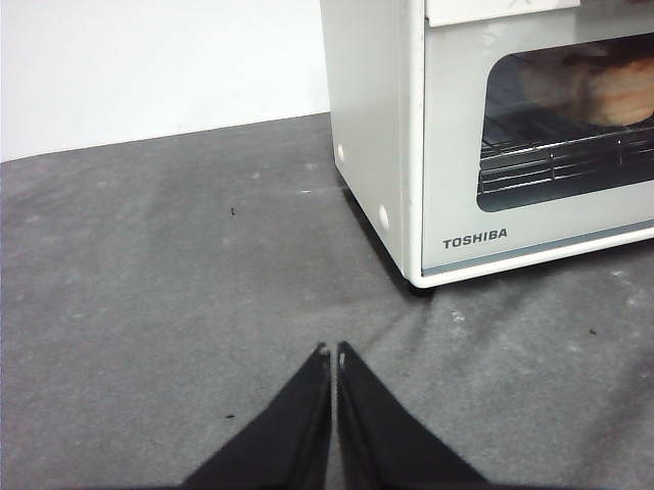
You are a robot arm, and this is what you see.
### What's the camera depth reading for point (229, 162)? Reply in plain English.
The z-distance from the camera to point (229, 162) is 56.2 cm.

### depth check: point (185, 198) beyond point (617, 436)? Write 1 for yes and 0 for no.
1

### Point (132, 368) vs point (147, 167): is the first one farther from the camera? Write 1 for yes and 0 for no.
0

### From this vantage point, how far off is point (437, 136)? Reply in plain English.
The range from the camera to point (437, 136) is 23.9 cm.

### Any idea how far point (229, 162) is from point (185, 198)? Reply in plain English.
The distance of point (229, 162) from point (185, 198) is about 9.4 cm.

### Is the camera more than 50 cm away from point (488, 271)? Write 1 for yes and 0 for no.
0

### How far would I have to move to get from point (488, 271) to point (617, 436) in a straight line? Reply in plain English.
Going straight from point (488, 271) to point (617, 436) covers 11.1 cm.

